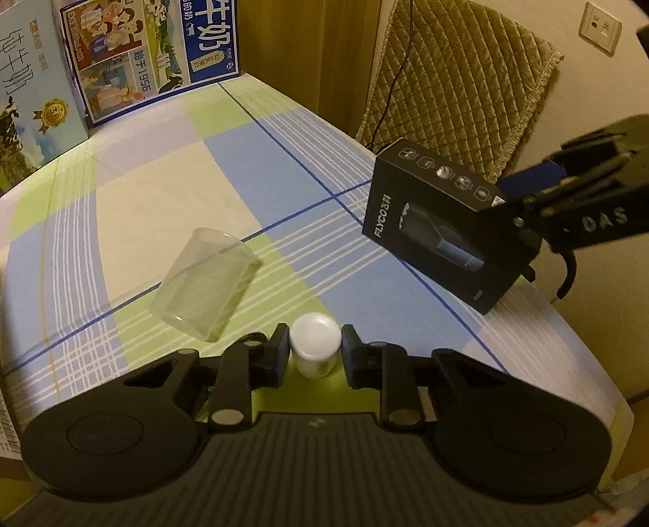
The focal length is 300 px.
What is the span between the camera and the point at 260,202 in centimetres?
26.8

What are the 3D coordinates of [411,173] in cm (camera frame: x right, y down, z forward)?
(6.1, -5.5, 18.3)

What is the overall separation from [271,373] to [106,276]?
0.198 m

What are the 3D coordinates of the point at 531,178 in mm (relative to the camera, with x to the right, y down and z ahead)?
(146, -54, 162)

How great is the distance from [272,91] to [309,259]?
32.5 cm

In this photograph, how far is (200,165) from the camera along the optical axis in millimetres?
299

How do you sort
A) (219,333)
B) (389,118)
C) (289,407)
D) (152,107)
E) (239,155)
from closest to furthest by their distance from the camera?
(289,407)
(219,333)
(239,155)
(152,107)
(389,118)

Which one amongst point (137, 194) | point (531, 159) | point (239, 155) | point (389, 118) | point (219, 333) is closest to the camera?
point (219, 333)

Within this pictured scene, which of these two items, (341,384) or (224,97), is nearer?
(341,384)

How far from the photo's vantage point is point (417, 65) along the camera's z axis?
585 millimetres

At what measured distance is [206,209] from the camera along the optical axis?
261 mm

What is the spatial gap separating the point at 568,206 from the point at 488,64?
1.905 feet

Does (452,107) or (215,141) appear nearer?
(215,141)

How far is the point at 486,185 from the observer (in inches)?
7.04

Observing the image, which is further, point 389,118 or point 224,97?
point 389,118

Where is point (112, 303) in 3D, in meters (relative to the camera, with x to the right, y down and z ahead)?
(-0.163, 0.036, 0.199)

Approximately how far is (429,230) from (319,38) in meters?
0.651

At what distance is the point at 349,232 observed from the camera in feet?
0.828

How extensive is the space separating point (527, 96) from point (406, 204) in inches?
19.50

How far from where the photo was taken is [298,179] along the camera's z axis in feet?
0.952

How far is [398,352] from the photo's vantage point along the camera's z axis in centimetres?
9.5

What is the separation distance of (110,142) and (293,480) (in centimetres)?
45.6

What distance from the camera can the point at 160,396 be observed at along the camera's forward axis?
0.062 meters
